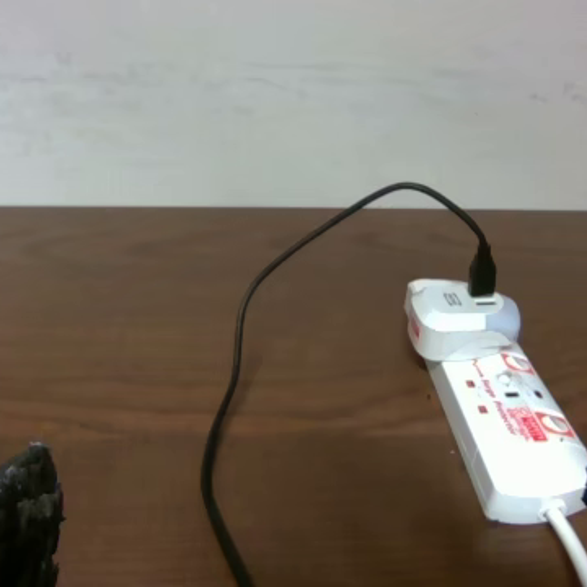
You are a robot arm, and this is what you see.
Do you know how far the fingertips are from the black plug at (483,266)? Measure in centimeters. 27.2
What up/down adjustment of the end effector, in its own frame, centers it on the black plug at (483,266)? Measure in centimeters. down: 5.5
